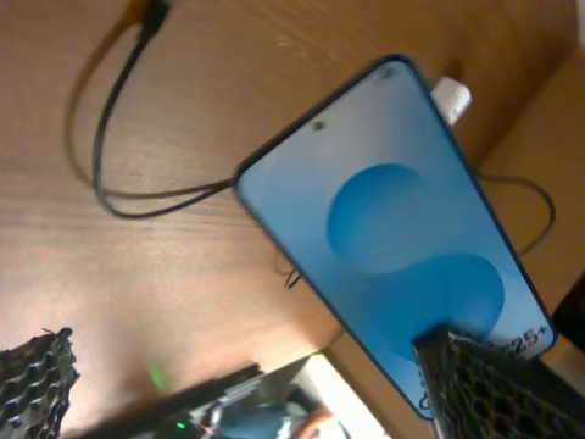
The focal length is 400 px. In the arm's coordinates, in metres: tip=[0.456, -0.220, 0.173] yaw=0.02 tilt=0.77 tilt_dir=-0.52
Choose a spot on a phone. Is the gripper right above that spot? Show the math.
Phone: pixel (358, 193)
Where the gripper would land: (23, 76)
Gap right in the image ≈ 0.069 m
Gap up in the image ≈ -0.006 m
Image right, in the arm's axes = (cos(yaw), sin(yaw)) = (cos(0.02), sin(0.02)) = (1.000, 0.020)
Image up, in the arm's axes = (-sin(yaw), cos(yaw)) = (-0.020, 1.000)
Move = gap right * image right + gap up * image up = 0.069 * (1.000, 0.020) + (-0.006) * (-0.020, 1.000) = (0.069, -0.005) m
Goal = tip + move = (0.456, -0.220) + (0.069, -0.005) = (0.525, -0.225) m
Length of the move = sqrt(0.069^2 + (-0.005)^2) = 0.069 m
Lined up (within 0.02 m)? 0.069 >= 0.02, so no
